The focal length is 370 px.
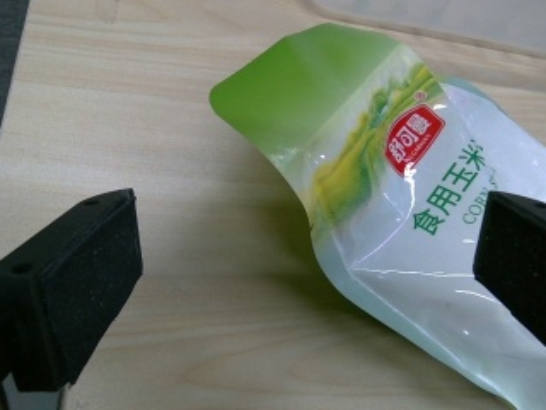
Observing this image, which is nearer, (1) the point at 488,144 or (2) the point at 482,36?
(1) the point at 488,144

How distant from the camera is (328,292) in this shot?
0.160m

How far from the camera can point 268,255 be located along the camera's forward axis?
158 millimetres

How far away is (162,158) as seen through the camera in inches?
6.33

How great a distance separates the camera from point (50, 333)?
0.063m

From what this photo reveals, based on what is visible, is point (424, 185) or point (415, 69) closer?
point (424, 185)

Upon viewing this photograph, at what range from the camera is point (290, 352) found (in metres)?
0.146

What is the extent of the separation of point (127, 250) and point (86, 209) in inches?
0.52

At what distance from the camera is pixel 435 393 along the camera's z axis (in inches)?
6.16

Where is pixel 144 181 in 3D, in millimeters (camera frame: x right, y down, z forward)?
(-54, -10, 155)

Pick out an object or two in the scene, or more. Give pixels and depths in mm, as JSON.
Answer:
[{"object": "pouch", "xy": [415, 212], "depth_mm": 146}]

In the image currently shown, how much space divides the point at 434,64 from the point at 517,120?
66 mm

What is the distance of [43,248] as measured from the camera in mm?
66

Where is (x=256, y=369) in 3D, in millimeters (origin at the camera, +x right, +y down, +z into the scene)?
(-6, 63, 141)

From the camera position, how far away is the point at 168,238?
5.88 inches

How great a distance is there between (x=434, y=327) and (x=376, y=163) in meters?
0.065

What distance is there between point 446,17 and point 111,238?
0.761ft
